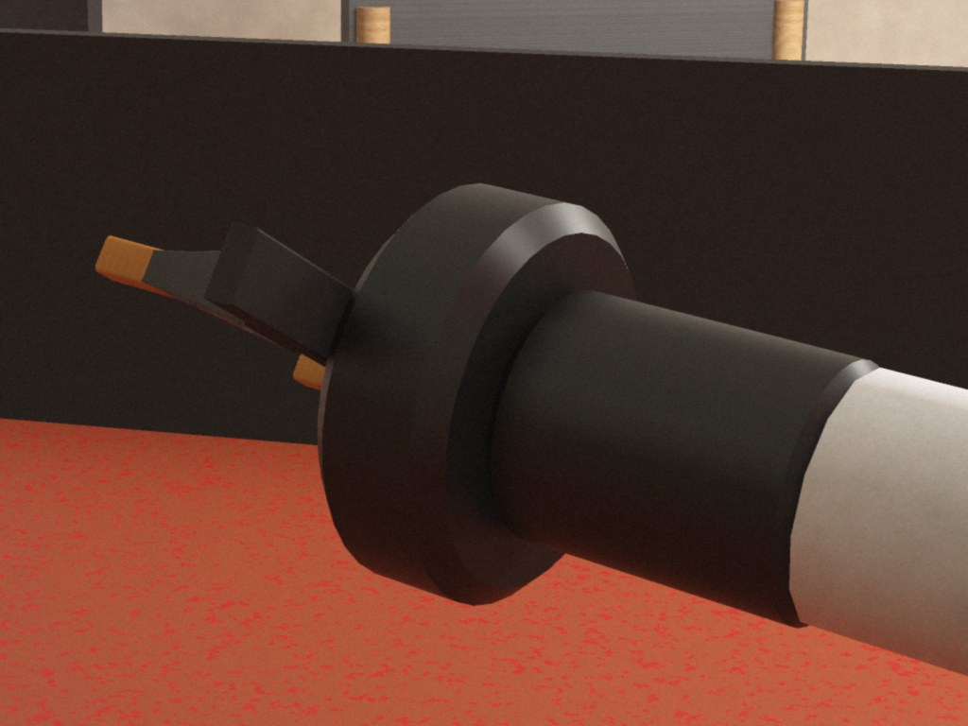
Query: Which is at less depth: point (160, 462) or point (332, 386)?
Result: Point (332, 386)
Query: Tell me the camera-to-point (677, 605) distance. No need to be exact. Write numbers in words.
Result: Eighty-five centimetres
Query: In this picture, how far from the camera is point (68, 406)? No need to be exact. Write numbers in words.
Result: One hundred twenty-one centimetres
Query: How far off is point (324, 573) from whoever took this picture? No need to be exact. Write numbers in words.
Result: Eighty-eight centimetres
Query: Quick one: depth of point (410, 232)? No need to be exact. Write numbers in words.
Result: Thirty-nine centimetres
